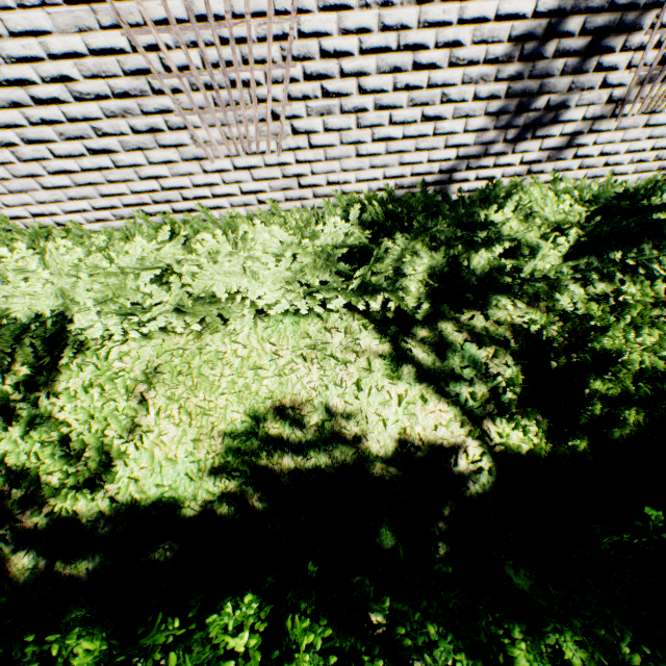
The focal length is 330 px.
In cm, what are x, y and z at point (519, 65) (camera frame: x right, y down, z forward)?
(135, -193, 240)

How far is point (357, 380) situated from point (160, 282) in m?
1.94

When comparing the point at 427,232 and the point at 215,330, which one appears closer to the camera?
the point at 427,232

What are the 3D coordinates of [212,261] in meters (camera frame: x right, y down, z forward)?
(-0.99, -0.58, 2.73)

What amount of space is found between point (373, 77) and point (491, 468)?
324 centimetres

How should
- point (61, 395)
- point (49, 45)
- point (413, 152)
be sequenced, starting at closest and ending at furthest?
1. point (49, 45)
2. point (413, 152)
3. point (61, 395)

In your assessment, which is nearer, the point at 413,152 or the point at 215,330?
the point at 413,152

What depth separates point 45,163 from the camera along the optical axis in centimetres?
253

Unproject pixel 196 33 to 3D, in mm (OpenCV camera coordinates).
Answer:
(-824, -1802, 2006)

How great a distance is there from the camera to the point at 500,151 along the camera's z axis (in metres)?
2.95

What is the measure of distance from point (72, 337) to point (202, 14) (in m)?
2.59

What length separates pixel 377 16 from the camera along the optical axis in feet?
6.79

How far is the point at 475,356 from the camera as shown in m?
3.11

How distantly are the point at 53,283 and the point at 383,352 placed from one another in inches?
111

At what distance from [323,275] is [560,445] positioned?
265 centimetres

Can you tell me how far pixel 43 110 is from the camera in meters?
2.25

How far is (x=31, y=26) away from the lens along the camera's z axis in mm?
1906

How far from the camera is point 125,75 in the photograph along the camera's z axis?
84.6 inches

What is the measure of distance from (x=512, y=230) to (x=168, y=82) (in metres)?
2.92

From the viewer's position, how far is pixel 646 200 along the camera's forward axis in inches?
115

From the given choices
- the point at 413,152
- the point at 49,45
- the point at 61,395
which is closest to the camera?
the point at 49,45

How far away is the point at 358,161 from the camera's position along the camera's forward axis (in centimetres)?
285

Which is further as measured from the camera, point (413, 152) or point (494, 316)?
point (494, 316)
